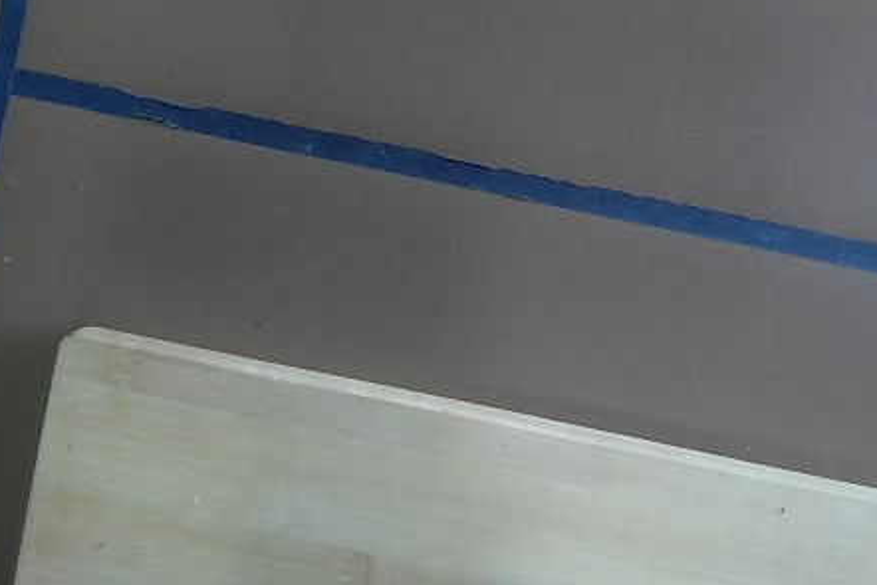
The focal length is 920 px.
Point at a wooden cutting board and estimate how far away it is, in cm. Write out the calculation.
Location: (227, 502)
Endpoints: (32, 489), (868, 489)
Span in pixels = 868 − 32 = 836 px
Actual span ≈ 28.8 cm
Depth = focal length × actual span / span in pixels = 920 × 28.8 / 836 = 31.7 cm
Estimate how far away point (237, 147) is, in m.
0.328
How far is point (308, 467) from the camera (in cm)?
31.5
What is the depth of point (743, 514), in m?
0.315
